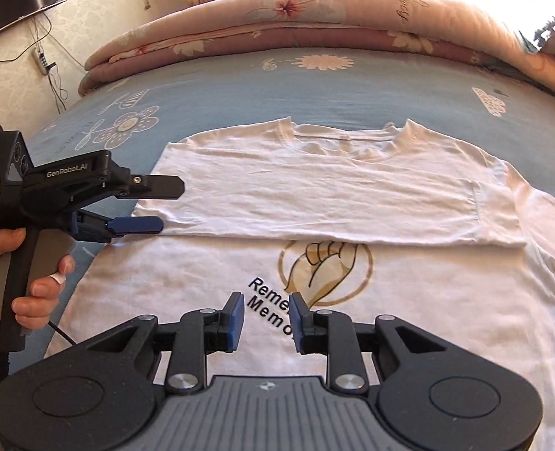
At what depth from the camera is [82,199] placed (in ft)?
0.56

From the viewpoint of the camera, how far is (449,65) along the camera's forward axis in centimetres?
56.0

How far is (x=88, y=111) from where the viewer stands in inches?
28.19

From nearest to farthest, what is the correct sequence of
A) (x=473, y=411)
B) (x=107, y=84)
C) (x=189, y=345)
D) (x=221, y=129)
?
(x=473, y=411) < (x=189, y=345) < (x=221, y=129) < (x=107, y=84)

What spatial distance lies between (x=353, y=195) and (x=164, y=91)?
23.44 inches

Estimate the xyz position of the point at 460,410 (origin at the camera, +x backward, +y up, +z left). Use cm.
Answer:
(-4.0, -3.8, -3.9)

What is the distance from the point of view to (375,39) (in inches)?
25.57

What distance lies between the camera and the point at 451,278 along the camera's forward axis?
0.20m

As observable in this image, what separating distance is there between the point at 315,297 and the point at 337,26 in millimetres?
787

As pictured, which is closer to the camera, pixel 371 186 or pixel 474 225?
pixel 474 225

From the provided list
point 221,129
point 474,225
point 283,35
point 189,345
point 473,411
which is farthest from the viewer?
point 283,35

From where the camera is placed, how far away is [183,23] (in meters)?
0.77

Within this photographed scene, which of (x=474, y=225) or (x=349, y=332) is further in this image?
(x=474, y=225)

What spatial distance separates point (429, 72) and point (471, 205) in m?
0.45

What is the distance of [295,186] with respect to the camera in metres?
0.30

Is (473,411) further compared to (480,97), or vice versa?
(480,97)

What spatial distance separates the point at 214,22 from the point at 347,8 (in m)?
0.43

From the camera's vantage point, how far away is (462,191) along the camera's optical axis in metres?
0.26

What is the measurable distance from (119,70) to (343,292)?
1235mm

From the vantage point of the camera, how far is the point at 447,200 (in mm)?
251

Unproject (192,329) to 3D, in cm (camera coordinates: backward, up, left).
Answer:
(-8.2, -3.3, 2.7)

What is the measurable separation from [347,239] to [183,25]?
97.2 cm

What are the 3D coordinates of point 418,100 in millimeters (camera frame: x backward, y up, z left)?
(-412, 218, -245)
